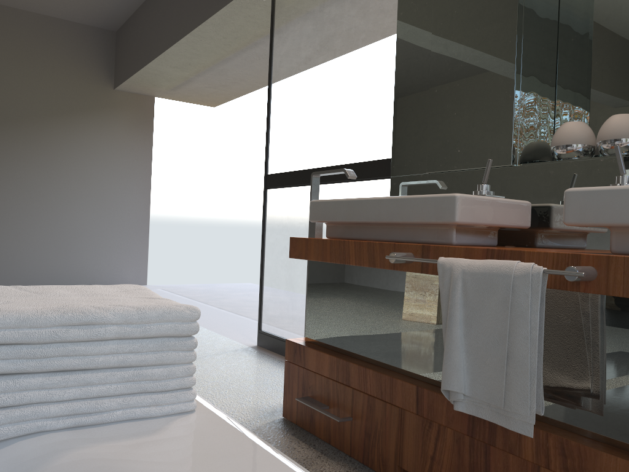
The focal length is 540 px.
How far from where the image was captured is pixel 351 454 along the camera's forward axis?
1774 mm

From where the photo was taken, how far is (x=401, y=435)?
1588 millimetres

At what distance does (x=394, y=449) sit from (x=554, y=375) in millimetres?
571

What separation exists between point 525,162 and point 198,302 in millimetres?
4020

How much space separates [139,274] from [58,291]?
615 centimetres

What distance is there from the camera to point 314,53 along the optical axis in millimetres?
9230

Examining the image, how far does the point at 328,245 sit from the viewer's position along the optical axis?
1.92 metres

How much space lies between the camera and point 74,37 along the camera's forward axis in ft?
20.2

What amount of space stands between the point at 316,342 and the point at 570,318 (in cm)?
103

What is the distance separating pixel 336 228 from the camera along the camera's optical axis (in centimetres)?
207

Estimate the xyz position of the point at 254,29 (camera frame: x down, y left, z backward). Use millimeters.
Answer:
(-1589, 474, -4313)

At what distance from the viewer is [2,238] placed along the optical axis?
5811 millimetres

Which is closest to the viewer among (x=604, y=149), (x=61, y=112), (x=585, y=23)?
(x=604, y=149)

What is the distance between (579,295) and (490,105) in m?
0.92

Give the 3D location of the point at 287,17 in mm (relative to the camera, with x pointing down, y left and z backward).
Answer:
(-3566, 448, -9123)

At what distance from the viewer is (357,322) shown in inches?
72.8

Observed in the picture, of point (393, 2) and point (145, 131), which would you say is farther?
point (393, 2)

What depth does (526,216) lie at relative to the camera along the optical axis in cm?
170

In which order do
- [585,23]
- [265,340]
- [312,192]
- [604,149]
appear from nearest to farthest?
1. [604,149]
2. [585,23]
3. [312,192]
4. [265,340]

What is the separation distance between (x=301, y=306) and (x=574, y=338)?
8.26 metres

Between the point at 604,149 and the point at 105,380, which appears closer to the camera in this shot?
the point at 105,380

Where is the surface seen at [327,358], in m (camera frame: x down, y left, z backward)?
(0.45, -0.05, -1.90)

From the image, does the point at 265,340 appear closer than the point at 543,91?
No
